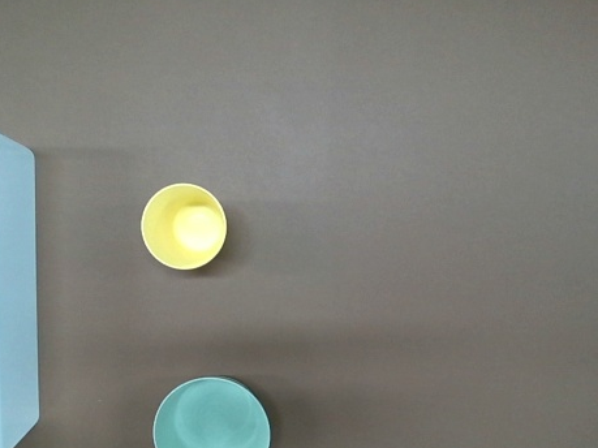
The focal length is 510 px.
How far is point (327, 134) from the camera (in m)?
0.520
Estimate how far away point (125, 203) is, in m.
0.533
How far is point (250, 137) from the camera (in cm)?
52.2
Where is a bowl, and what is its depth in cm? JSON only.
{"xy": [210, 422], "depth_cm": 55.9}
